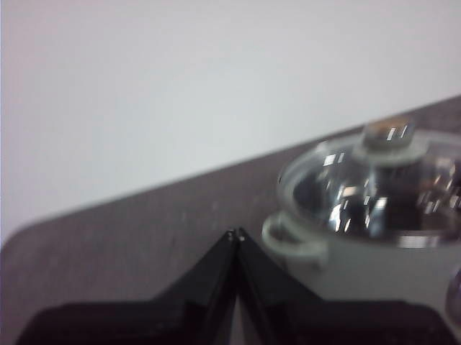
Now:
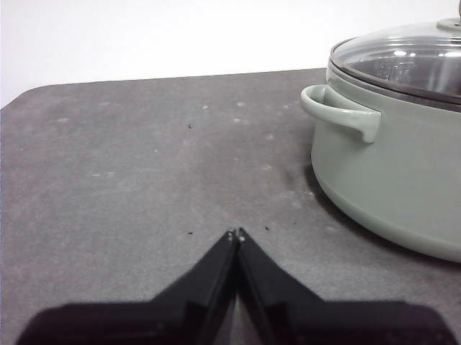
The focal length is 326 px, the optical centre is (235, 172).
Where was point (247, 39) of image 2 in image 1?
[208, 142]
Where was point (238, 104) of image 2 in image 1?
[213, 208]
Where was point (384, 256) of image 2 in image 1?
out of view
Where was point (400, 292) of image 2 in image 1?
out of view
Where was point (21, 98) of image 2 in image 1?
[9, 244]
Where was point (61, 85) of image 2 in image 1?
[44, 221]
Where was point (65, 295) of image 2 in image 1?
out of view
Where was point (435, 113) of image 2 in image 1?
[365, 244]
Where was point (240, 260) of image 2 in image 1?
on the gripper
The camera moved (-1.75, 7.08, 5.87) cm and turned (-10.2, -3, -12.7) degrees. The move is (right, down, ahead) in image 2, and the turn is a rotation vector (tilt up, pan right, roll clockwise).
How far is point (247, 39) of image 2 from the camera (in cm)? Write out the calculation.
Match in image 1: (208, 142)
Lens distortion: small
Corrected for the turn = (208, 142) rotated by (10.2, 3, 12.7) degrees = (238, 79)
Parallax in y = 79 − 39 = 40 px
Pixels from centre = 79 − 172 = -93 px
Depth = (focal length × move down − pixels from centre × move ahead) / parallax = (326 × 7.08 − (-93) × 5.87) / 40 = (2308.08 − (-545.91)) / 40 = 2853.99 / 40 = 71.3 cm
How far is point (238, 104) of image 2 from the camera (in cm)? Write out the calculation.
Match in image 1: (213, 208)
Lens distortion: small
Corrected for the turn = (213, 208) rotated by (10.2, 3, 12.7) degrees = (229, 146)
Parallax in y = 146 − 104 = 42 px
Pixels from centre = 146 − 172 = -26 px
Depth = (focal length × move down − pixels from centre × move ahead) / parallax = (326 × 7.08 − (-26) × 5.87) / 42 = (2308.08 − (-152.62)) / 42 = 2460.7 / 42 = 58.6 cm
